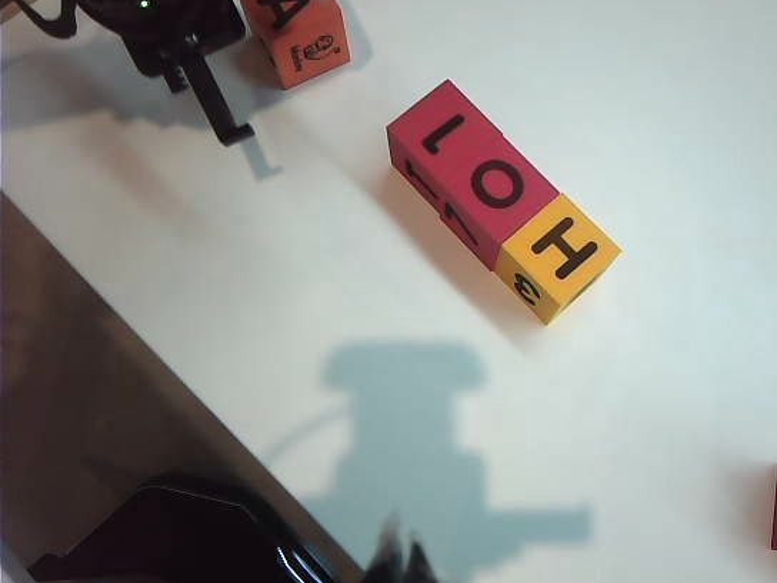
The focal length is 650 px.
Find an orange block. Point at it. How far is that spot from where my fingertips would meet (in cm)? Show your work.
Where the fingertips would meet: pixel (404, 556), depth ≈ 9.6 cm
Orange block: pixel (300, 27), depth ≈ 39.9 cm
Ahead = object depth - fingertip depth = 39.9 - 9.6 = 30.3 cm
Right of the fingertips ≈ -9.2 cm
Down from the fingertips ≈ -20.6 cm
Straight-line distance = √(ahead² + right² + down²) = √(30.3² + (-9.2)² + (-20.6)²) = 37.8 cm
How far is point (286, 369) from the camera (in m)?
0.397
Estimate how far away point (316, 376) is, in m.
0.396
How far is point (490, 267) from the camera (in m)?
0.409
